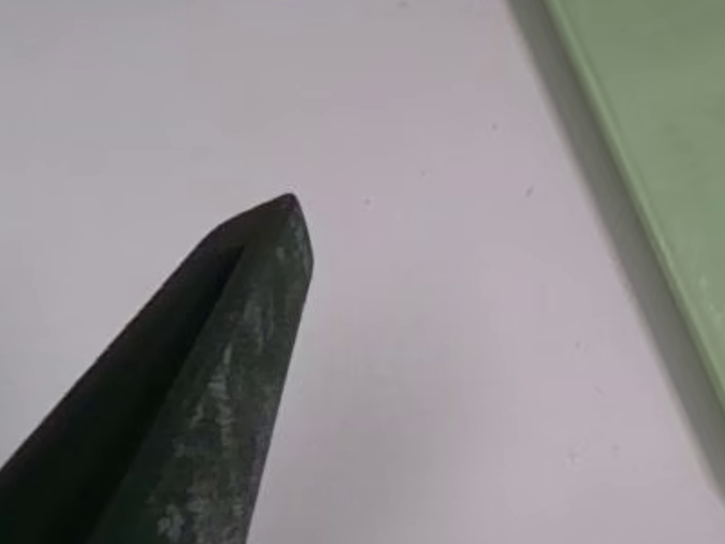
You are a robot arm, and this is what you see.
Measured from the camera, the farther of pixel (136, 405) and pixel (47, 9) is pixel (47, 9).
In this image, the depth of pixel (196, 29) is roughly 31.4 centimeters.
From the viewpoint of this photo, pixel (273, 127) is 30.4 centimeters away.
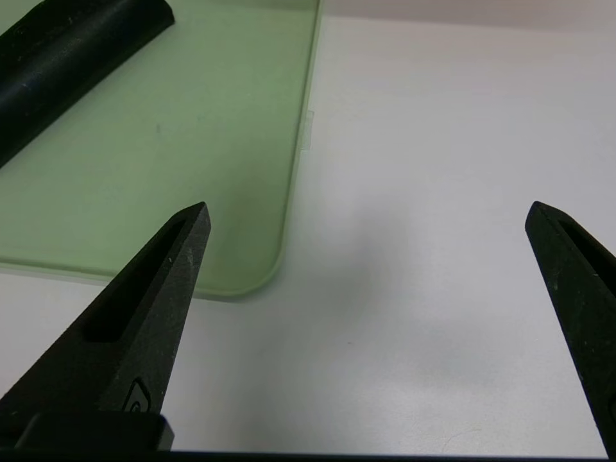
Measured from the camera, the farther of pixel (482, 271) and pixel (154, 148) is pixel (154, 148).
In this image, the depth of pixel (135, 227) is roughly 29.2 centimeters.
From the viewpoint of this photo, pixel (93, 379) is 6.4 centimeters away.
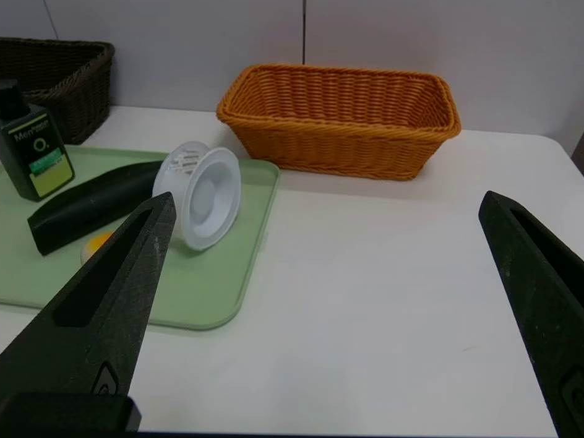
Measured from the camera, the farther of pixel (328, 184) and pixel (68, 16) is pixel (68, 16).
In this image, the depth of pixel (370, 57) is roughly 59.5 centimeters.
From the viewpoint of this photo, pixel (547, 162) is 56.5 centimeters away.
